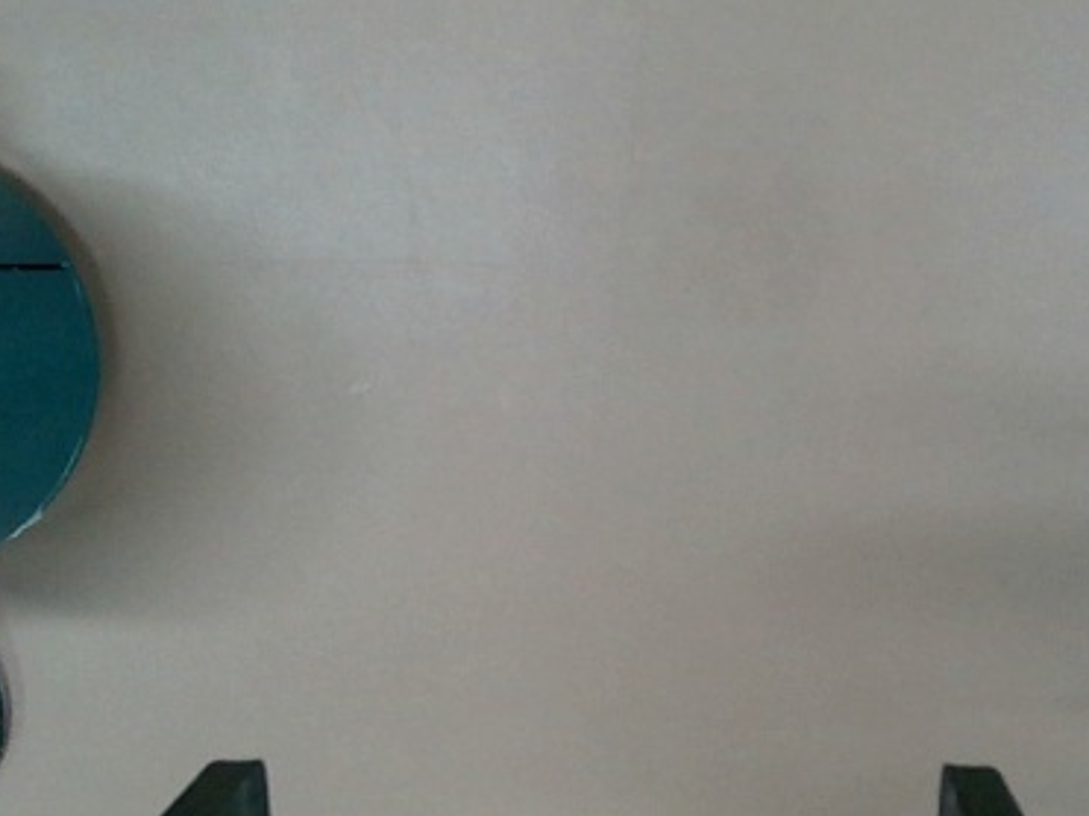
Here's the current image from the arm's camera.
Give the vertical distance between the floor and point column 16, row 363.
Roughly 8.6 centimetres
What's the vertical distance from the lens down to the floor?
Roughly 61.4 centimetres
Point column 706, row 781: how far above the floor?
Roughly 0.0 centimetres
